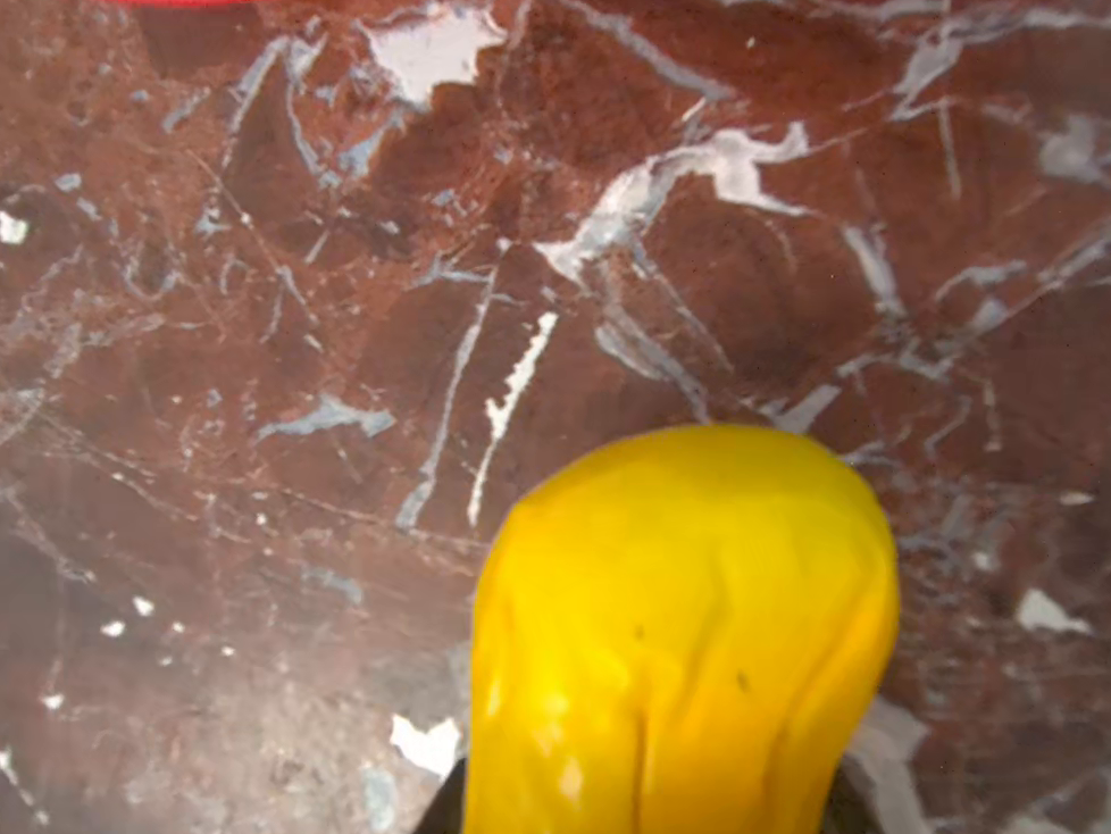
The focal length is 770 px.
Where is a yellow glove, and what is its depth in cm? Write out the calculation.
Position in the image: (690, 578)
Opposite edges: (474, 720), (845, 744)
Size in pixels = sqrt((845 - 474)**2 + (744 - 720)**2) = 372 px
Physical size ~ 3.7 cm
Distance from the camera = focal length * physical size / size in pixels = 770 * 3.7 / 372 = 7.7 cm
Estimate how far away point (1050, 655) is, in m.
0.104
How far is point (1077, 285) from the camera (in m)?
0.108
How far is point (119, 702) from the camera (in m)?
0.121
